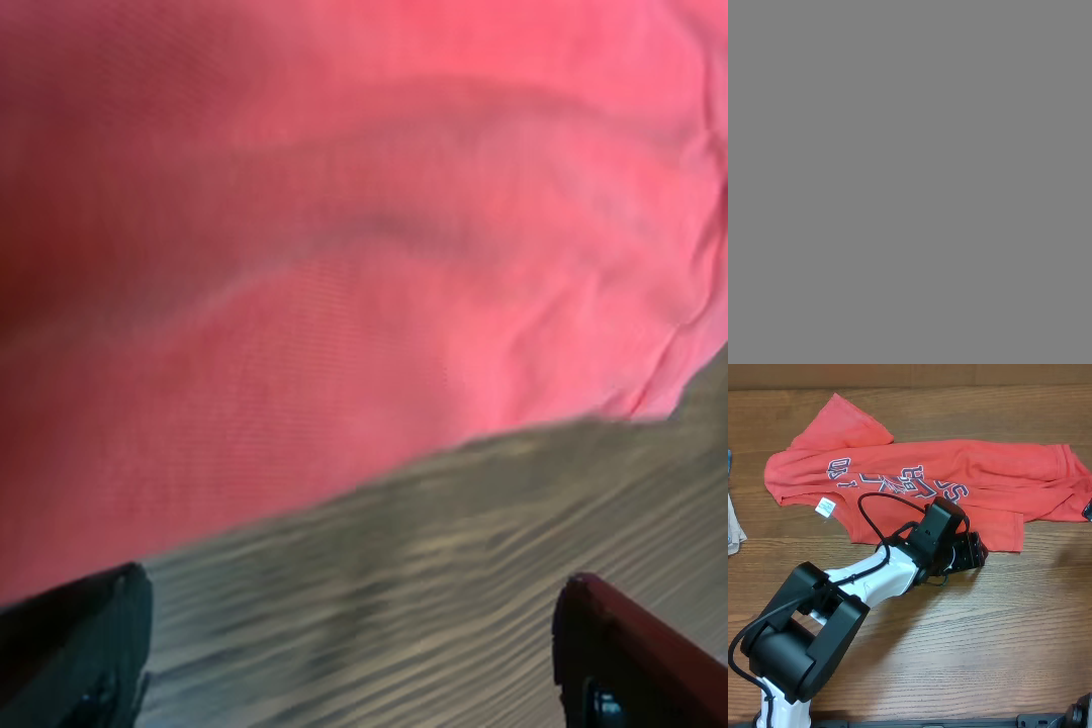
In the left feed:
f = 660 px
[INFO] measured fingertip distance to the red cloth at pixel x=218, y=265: 0.053 m
